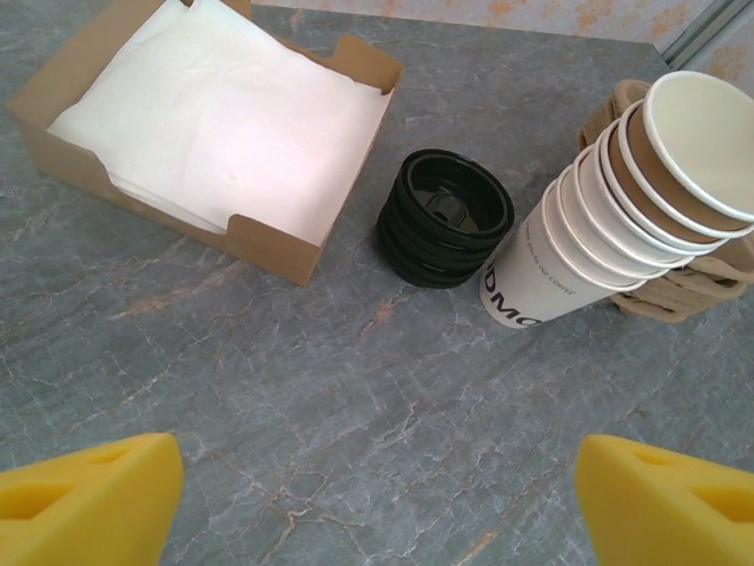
Input: Operator question: is the cup at (698, 117) on the right of the gripper?
Output: Yep
Input: move needed by the fingertips to reach the cardboard box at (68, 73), gripper frame
Answer in meters. Reply in plain English.
Output: 0.210 m left, 0.065 m up and 0.270 m forward from the fingertips.
Input: how much further forward from the gripper tips to the cup at (698, 117)
Answer in meters. Tell me briefly.
Output: 0.200 m forward.
Input: Tell me the up/down offset of the cup at (698, 117) relative to the end effector's line of sight in the wrist image. Answer in meters. Answer in a sentence.
Output: Go 0.045 m up.
